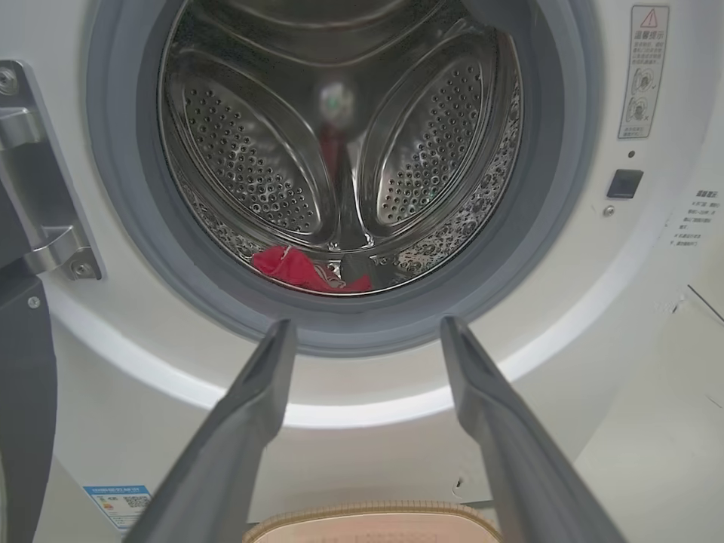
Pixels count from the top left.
the white washing machine at column 642, row 316 depth estimate ... 30.1 cm
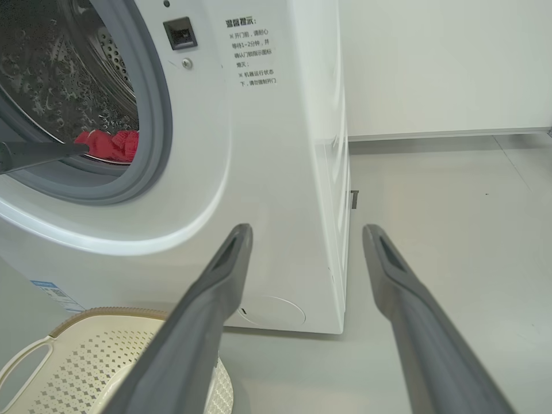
the clothes at column 110, row 144 depth estimate ... 41.5 cm
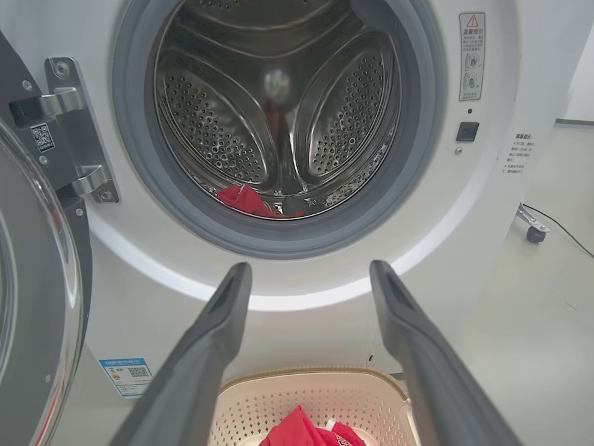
the drum clothes at column 247, row 199 depth estimate ... 41.6 cm
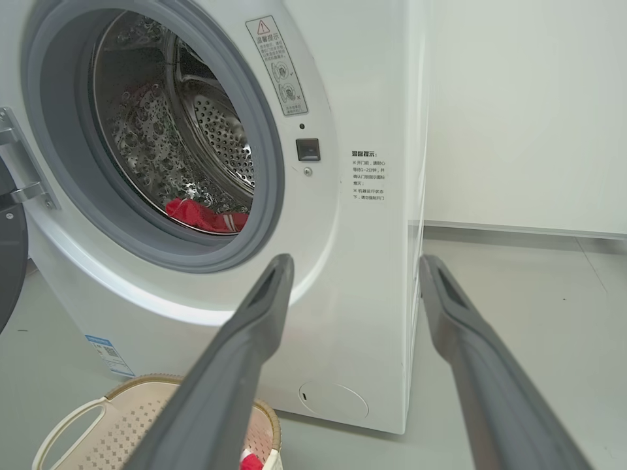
the white washing machine at column 369, row 273 depth estimate ... 32.3 cm
